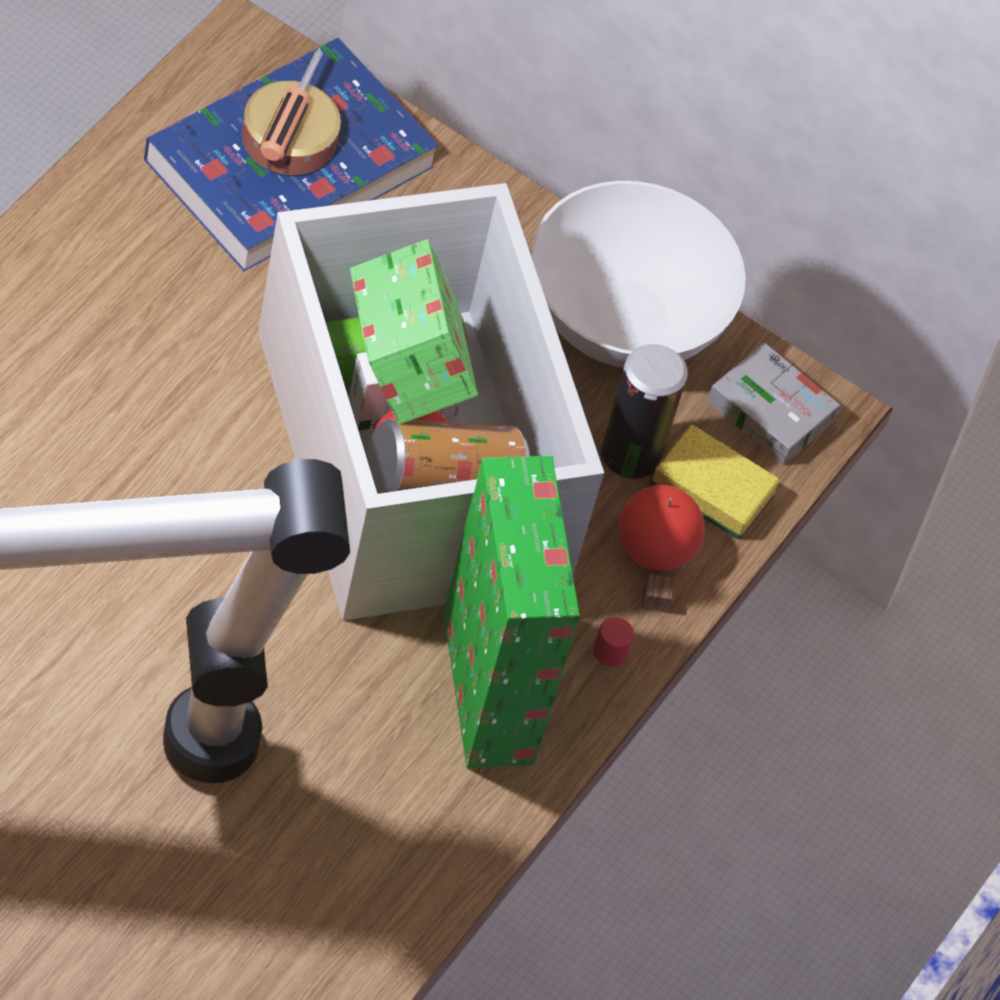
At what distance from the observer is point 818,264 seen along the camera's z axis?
402.0 centimetres

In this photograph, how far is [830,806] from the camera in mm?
4192

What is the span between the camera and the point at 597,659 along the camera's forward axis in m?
3.498

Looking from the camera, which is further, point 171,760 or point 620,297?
point 620,297

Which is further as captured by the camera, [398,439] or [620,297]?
[620,297]

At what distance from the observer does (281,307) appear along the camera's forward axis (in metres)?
3.535

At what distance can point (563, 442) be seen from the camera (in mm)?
3457

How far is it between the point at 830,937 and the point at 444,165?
2.912 ft

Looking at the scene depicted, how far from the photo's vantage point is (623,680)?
349.3 centimetres

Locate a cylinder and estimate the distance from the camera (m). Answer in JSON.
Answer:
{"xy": [613, 641], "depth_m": 3.473}

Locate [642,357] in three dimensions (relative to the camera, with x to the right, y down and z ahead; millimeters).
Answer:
(120, -120, 3514)

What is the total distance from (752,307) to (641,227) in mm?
425

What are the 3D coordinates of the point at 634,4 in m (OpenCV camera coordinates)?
(0.126, -0.464, 3.922)

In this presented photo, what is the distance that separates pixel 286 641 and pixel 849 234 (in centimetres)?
80.0

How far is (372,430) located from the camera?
3.593 m

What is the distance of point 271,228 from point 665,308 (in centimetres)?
35.6

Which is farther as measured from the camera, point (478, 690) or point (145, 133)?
point (145, 133)

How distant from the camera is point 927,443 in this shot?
410.7 centimetres
